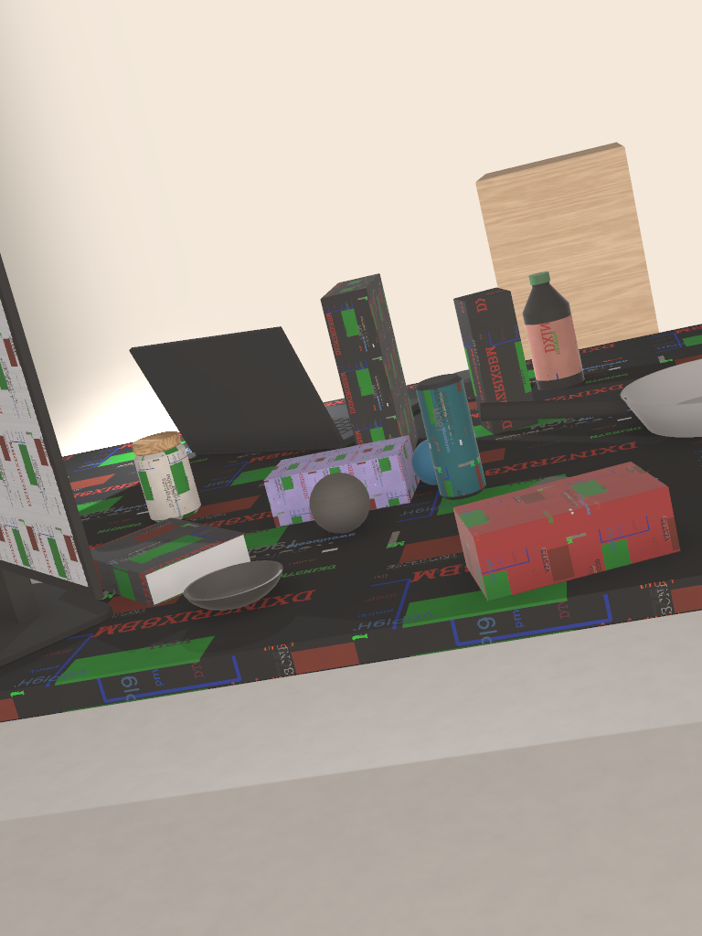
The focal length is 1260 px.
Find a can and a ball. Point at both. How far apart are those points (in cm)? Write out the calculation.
Can: at (451, 436), depth ≈ 138.8 cm
Ball: at (339, 503), depth ≈ 135.3 cm
Gap in the image plane ≈ 14.2 cm
Depth gap = 138.8 - 135.3 = 3.5 cm
Total distance = √(gap in the image plane² + depth gap²) = √(14.2² + 3.5²) = 14.6 cm
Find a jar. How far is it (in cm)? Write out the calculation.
Location: (165, 476)
Opposite edges: (140, 484), (190, 470)
Size in the image = √((190 - 140)² + (484 - 470)²) = 52 px
Actual size ≈ 6.6 cm
Distance = focal length · actual size / size in the image = 1260 · 6.6 / 52 = 159.9 cm
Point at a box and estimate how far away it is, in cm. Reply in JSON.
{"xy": [368, 361], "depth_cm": 157.1}
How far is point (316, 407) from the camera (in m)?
1.78
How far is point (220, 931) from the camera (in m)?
2.39
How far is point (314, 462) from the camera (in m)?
1.50
